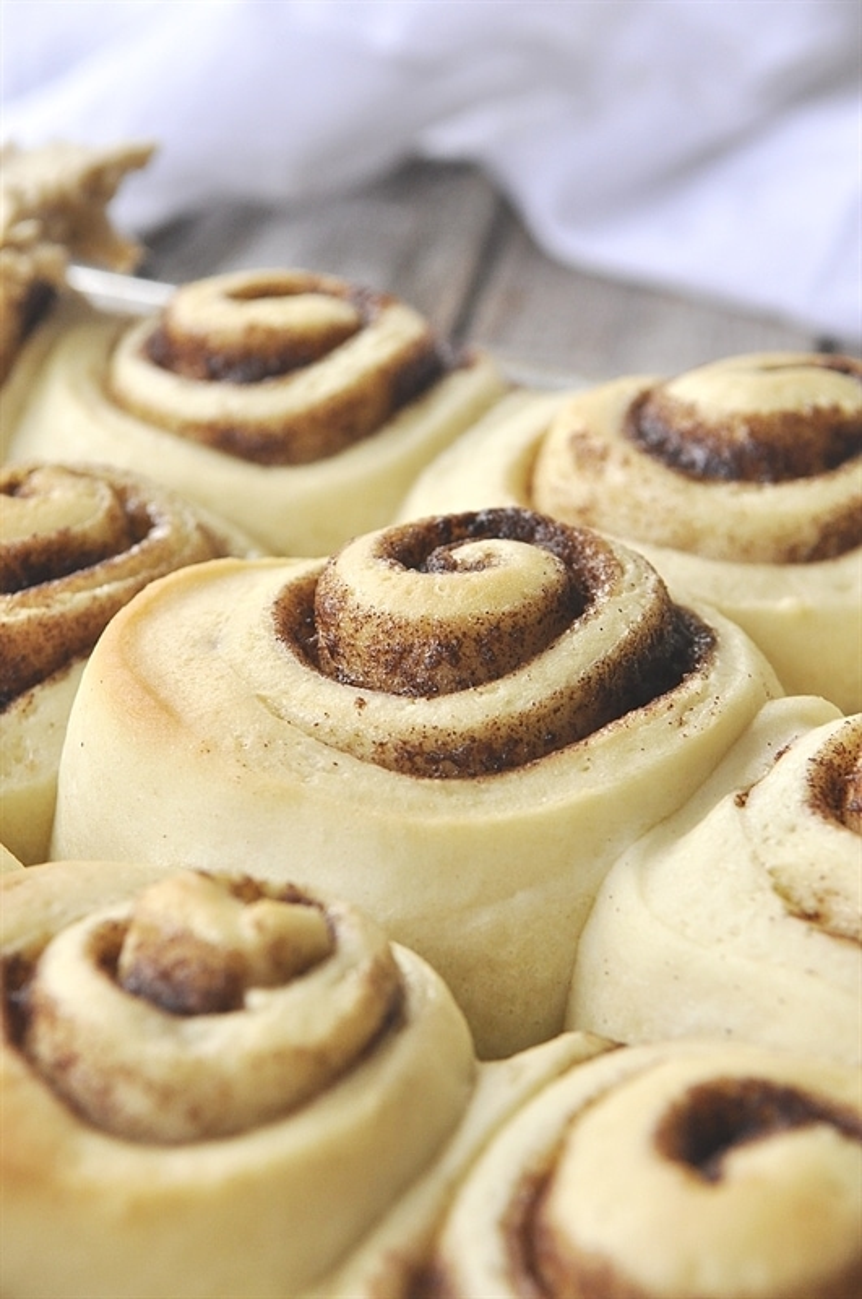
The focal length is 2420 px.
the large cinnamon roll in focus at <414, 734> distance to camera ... 30 cm
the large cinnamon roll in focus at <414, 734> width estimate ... 9 cm
